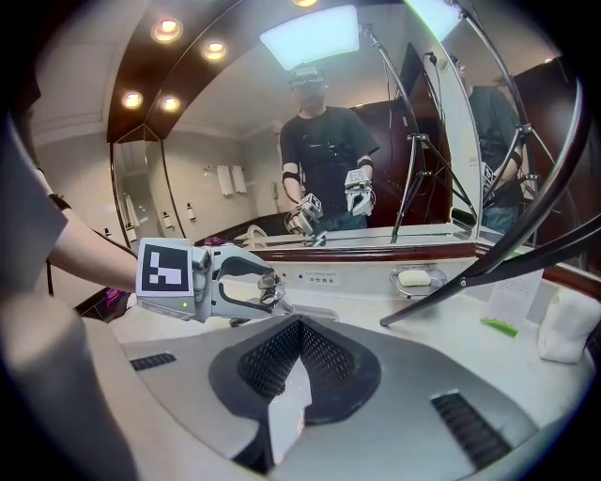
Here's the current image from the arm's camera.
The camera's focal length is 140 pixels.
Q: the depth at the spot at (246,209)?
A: About 186.0 cm.
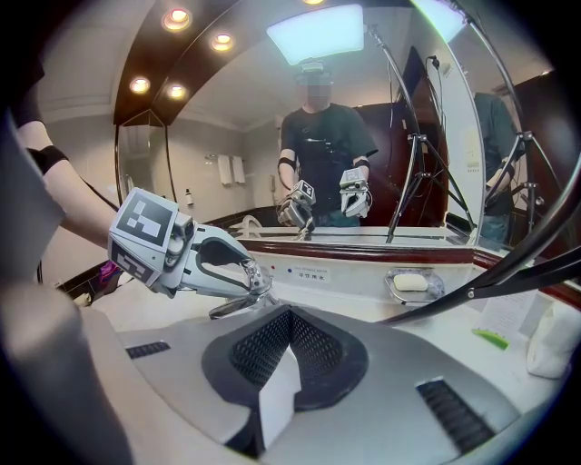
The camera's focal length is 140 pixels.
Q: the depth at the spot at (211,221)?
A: About 146.8 cm.
